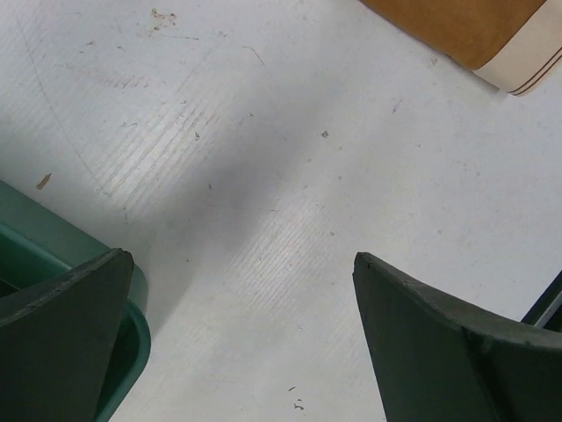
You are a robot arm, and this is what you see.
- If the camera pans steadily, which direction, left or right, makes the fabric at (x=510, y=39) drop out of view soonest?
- left
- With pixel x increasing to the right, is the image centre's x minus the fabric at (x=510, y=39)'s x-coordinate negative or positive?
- negative
